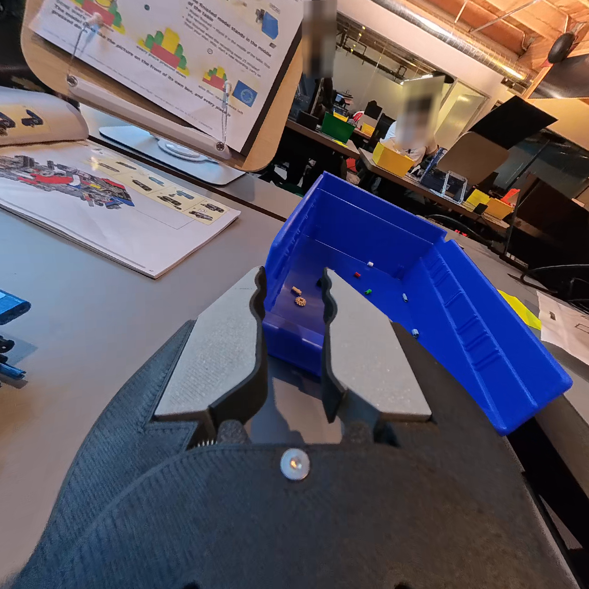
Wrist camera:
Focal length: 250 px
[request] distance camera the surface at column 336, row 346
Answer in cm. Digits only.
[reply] 8.3
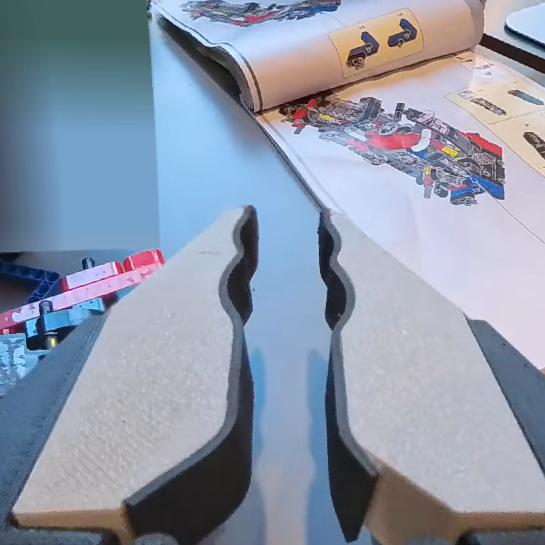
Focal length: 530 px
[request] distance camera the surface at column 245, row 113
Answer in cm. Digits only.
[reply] 37.0
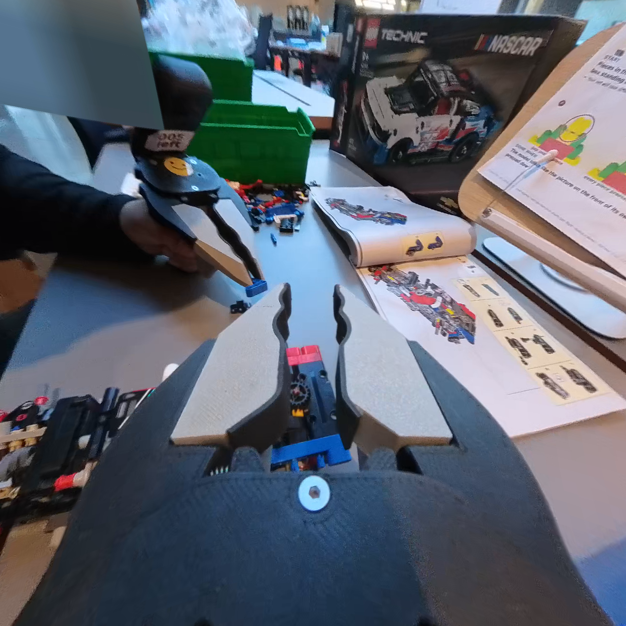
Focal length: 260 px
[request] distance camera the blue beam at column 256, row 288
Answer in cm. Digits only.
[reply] 24.0
